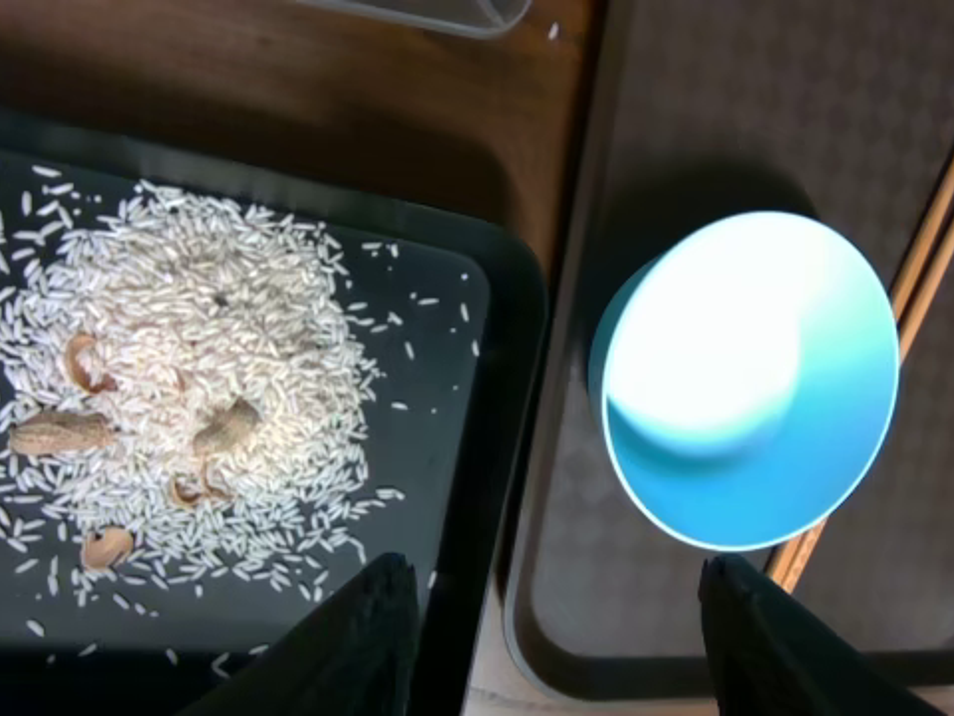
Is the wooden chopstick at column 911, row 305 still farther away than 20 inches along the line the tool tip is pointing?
No
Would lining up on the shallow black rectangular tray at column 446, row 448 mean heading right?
No
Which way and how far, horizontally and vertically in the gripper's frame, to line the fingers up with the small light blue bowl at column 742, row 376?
The in-plane displacement from the gripper axis to the small light blue bowl at column 742, row 376 amounts to 3.1 inches to the right and 2.1 inches down.
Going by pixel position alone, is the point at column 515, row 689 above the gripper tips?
No.
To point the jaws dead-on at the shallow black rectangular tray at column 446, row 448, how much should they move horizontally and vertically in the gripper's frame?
Move 1.6 inches to the left and 2.5 inches down.
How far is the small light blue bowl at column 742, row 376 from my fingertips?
Something like 7.5 inches.
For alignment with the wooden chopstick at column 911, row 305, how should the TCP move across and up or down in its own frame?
Aligning the claw with the wooden chopstick at column 911, row 305 in the gripper frame takes 6.5 inches to the right and 1.4 inches down.
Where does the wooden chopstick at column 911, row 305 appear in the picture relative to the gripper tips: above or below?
The wooden chopstick at column 911, row 305 appears above the gripper tips in the picture.
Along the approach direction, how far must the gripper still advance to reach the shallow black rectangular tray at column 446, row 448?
Close to 5.2 inches.
